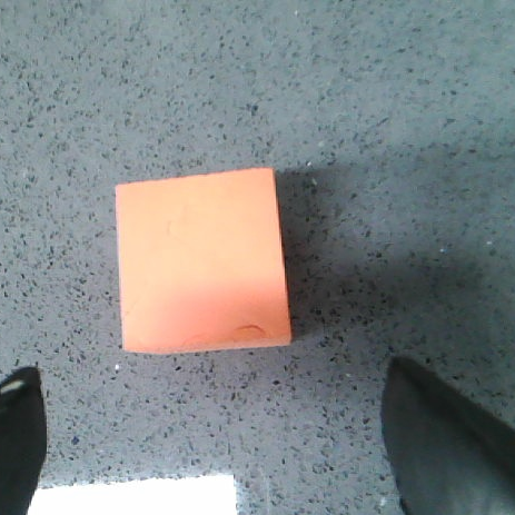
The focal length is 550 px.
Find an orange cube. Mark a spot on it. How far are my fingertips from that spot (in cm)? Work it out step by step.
Where the fingertips would meet: at (226, 404), depth ≈ 11.7 cm
Orange cube: at (201, 267), depth ≈ 19.7 cm
Ahead = object depth - fingertip depth = 19.7 - 11.7 = 8.0 cm
Right of the fingertips ≈ -0.7 cm
Down from the fingertips ≈ -2.7 cm
Straight-line distance = √(ahead² + right² + down²) = √(8.0² + (-0.7)² + (-2.7)²) = 8.5 cm
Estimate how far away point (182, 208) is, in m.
0.202
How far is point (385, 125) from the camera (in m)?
0.260
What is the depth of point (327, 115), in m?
0.265
